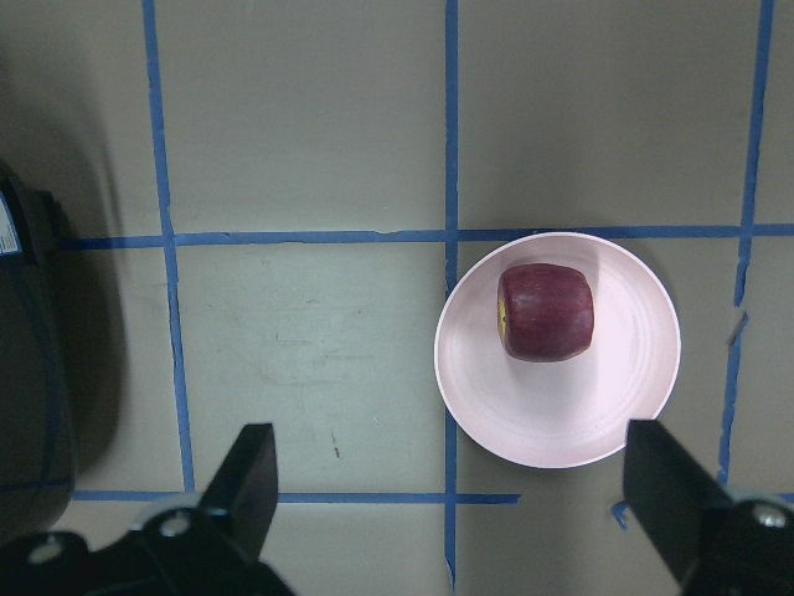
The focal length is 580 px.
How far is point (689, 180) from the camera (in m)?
0.467
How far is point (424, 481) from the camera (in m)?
0.527
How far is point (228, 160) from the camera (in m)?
0.478
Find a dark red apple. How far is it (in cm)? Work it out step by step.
Position in the image: (547, 319)
Edge pixels: (545, 263), (545, 361)
Apparent size = 361 − 263 = 98 px
Actual size ≈ 7.3 cm
Depth = focal length × actual size / apparent size = 580 × 7.3 / 98 = 43.2 cm
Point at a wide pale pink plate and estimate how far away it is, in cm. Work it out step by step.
Position in the image: (558, 415)
Edge pixels: (470, 436), (642, 264)
Apparent size = √((642 − 470)² + (436 − 264)²) = 243 px
Actual size ≈ 19.8 cm
Depth = focal length × actual size / apparent size = 580 × 19.8 / 243 = 47.3 cm
